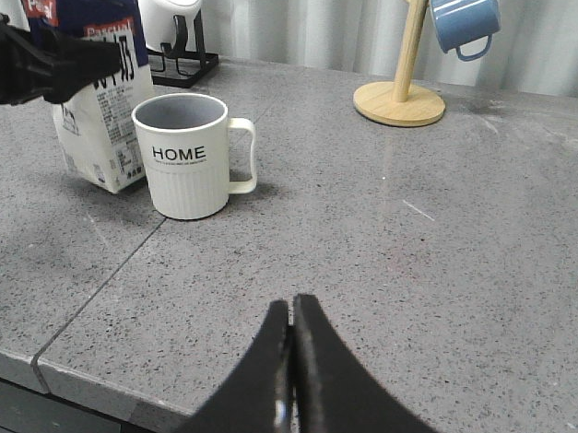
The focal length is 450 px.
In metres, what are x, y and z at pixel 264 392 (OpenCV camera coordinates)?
(-0.004, 0.028, 0.074)

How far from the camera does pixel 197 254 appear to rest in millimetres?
394

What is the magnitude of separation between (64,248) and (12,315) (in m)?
0.075

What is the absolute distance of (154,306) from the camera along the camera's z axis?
0.347m

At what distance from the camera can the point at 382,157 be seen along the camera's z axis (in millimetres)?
537

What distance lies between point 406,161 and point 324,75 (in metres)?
0.287

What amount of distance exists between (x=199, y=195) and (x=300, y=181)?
0.400 ft

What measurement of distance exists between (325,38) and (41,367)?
654mm

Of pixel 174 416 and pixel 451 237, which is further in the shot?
pixel 451 237

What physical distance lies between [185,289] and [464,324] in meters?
0.214

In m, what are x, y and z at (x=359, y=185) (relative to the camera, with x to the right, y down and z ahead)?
(0.075, -0.033, 0.487)

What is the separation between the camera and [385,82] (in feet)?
2.255

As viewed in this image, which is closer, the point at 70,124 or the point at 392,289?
the point at 392,289

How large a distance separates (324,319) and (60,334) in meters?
0.290

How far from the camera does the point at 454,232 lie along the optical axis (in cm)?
42.7

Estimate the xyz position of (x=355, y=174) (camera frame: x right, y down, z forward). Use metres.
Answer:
(0.074, -0.047, 0.504)

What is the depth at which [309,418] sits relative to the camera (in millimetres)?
79

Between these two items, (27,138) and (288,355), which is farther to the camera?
(27,138)

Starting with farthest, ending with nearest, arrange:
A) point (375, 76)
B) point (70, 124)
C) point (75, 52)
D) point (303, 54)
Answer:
point (303, 54) > point (375, 76) > point (70, 124) > point (75, 52)

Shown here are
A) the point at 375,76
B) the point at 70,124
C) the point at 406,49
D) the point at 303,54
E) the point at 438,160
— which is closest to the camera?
the point at 70,124

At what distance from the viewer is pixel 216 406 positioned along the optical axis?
7.0 centimetres

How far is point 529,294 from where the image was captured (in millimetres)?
367

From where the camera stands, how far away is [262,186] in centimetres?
48.1
